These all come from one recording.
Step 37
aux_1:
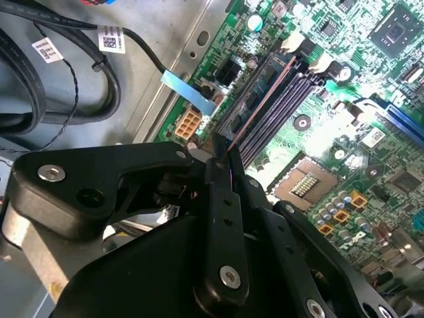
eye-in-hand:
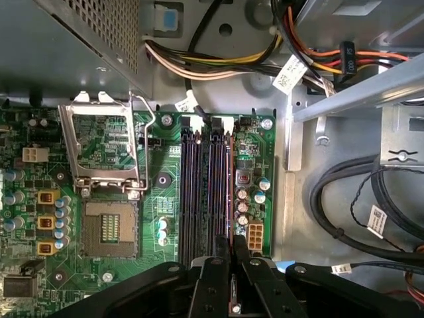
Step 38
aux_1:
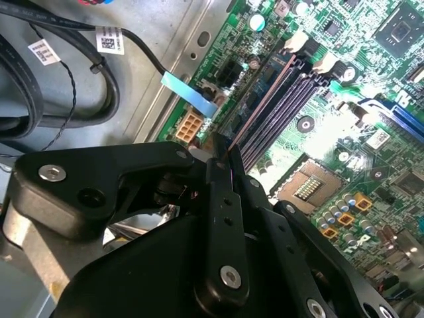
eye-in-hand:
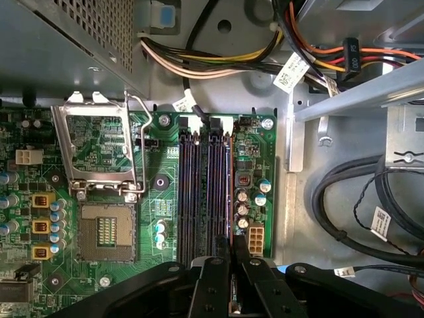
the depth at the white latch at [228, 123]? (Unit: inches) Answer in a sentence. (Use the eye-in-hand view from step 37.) Along the camera's viewing axis, the white latch at [228, 123] is 6.8 in out.
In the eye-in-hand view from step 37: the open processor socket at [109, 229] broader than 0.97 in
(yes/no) yes
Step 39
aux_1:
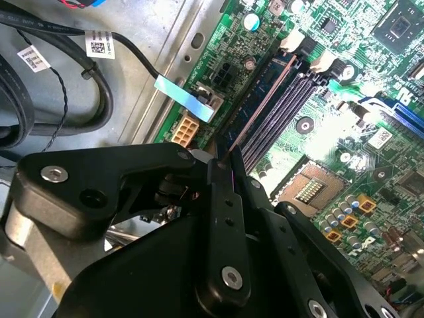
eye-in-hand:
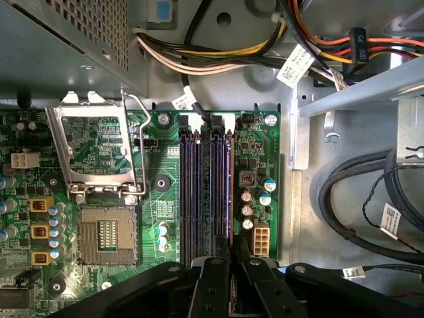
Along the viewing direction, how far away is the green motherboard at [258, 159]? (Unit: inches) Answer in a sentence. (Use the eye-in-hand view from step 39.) The green motherboard at [258, 159] appears at a camera distance of 7.0 in.
